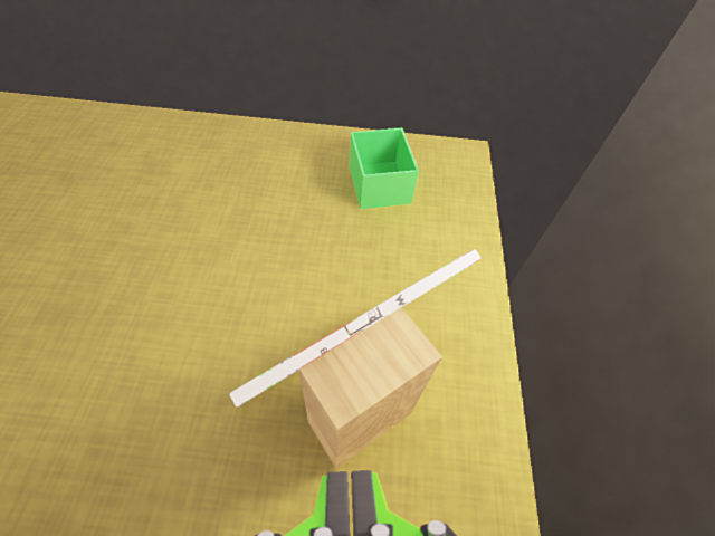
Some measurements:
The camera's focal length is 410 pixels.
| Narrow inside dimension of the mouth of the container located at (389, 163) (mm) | 56 |
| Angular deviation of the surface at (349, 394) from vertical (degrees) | 90 |
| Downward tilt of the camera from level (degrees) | 55 |
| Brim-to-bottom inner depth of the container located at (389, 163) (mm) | 47 |
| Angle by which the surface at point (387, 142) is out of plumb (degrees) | 0 |
